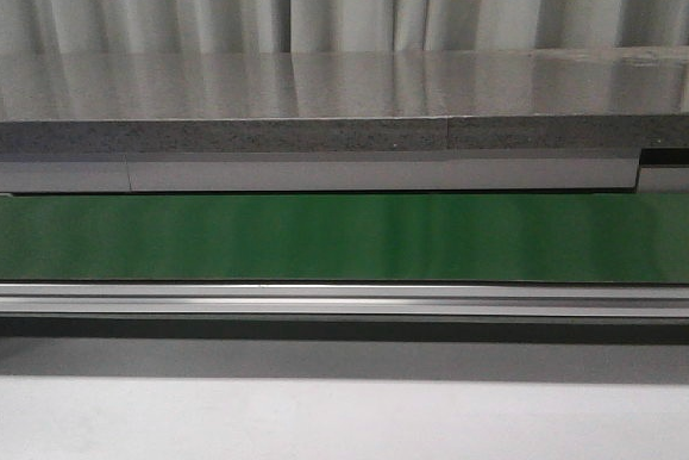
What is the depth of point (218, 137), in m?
0.66
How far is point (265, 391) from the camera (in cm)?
36.8
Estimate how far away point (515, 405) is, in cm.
35.2
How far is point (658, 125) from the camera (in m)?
0.63
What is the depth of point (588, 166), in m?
0.68
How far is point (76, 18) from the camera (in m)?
1.25
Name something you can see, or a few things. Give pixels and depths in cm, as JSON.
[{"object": "white pleated curtain", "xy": [20, 8], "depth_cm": 126.8}, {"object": "grey stone countertop slab", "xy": [683, 97], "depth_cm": 120.7}, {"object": "green conveyor belt", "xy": [664, 238], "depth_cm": 39.8}]
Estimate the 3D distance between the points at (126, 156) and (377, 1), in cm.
70.1
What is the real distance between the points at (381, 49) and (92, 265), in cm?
95.9
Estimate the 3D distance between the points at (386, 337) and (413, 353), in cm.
2.7
